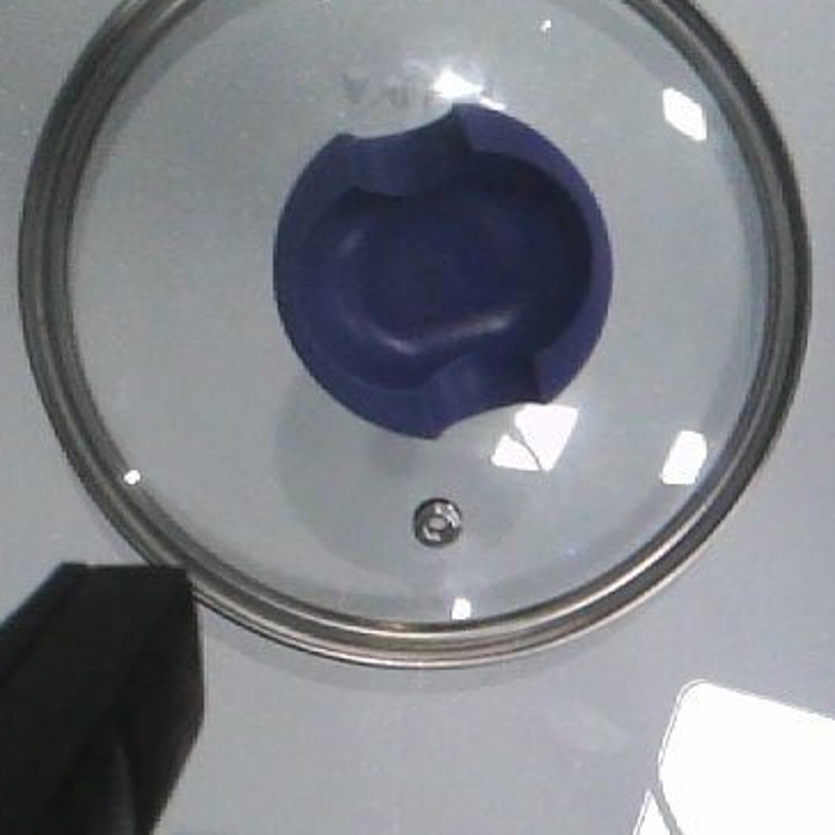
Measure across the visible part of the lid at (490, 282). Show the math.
Real span ≈ 17.5 cm
Edge pixels: (21, 282), (806, 282)
Span in pixels = 806 - 21 = 785 px
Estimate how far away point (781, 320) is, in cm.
26.6
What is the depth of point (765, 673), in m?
0.272
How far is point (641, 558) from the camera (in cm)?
26.3
